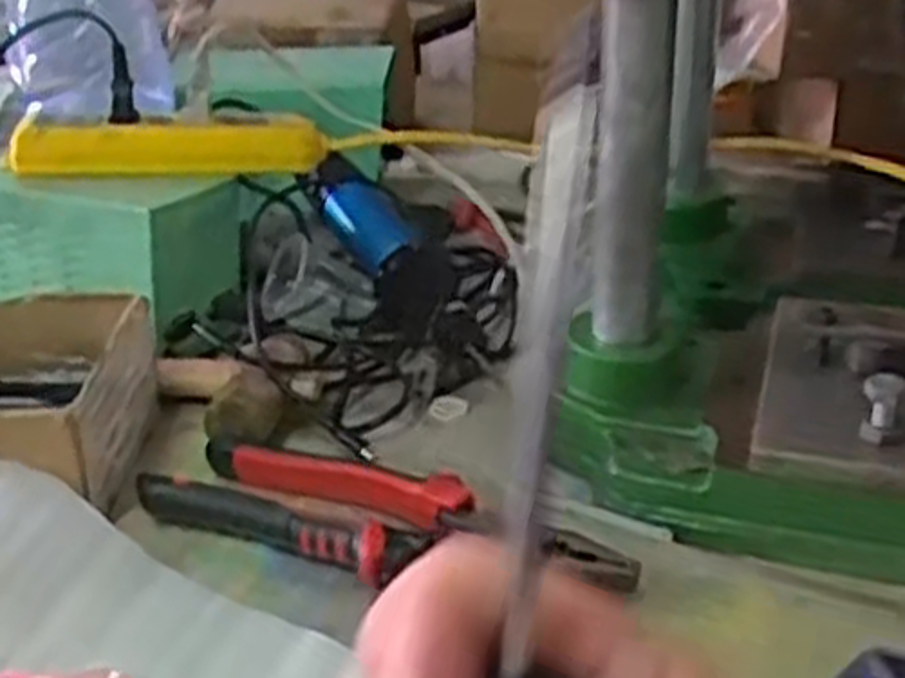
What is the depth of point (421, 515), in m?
0.576
